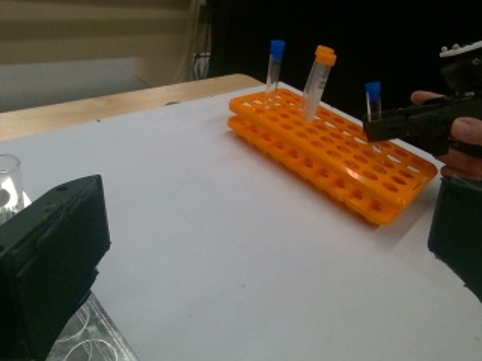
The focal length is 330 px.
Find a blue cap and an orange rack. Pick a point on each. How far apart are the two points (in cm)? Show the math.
Blue cap: pixel (276, 42), depth: about 38.2 cm
Orange rack: pixel (372, 176), depth: about 34.3 cm
Offset in the image plane: about 18.4 cm
Depth offset = 38.2 - 34.3 = 3.9 cm
Straight-line distance = sqrt(offset in the image plane^2 + depth offset^2) = sqrt(18.4^2 + 3.9^2) = 18.8 cm
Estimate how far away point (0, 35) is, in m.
1.229
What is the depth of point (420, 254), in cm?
32.7
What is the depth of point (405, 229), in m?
0.357
